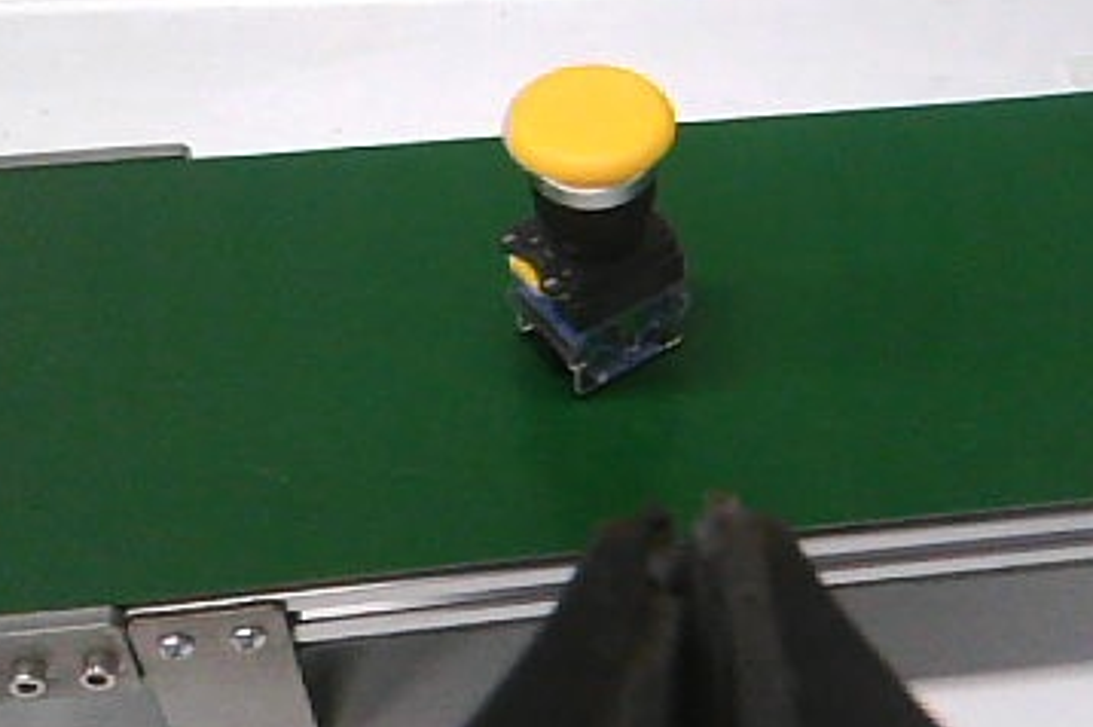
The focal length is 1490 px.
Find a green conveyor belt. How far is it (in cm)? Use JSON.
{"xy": [212, 374], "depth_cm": 37.0}
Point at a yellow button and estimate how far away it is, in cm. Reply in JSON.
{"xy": [584, 126], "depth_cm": 32.4}
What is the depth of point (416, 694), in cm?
38.6
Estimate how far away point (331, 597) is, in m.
0.329
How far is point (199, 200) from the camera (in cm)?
41.4
